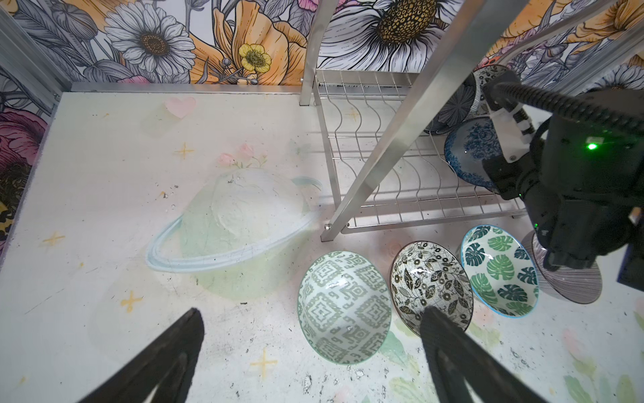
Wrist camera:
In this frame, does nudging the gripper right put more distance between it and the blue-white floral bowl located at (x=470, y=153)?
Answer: No
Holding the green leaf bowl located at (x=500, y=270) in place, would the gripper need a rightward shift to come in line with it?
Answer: Yes
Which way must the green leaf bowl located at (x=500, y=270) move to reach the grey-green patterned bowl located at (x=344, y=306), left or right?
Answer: Left
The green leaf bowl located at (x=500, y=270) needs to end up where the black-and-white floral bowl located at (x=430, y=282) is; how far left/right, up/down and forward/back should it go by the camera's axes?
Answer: 0.126 meters left, 0.010 meters down, 0.023 meters back
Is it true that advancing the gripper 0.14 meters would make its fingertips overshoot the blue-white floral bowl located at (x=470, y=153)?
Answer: No
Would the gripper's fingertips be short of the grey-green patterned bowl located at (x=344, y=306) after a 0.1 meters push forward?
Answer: Yes
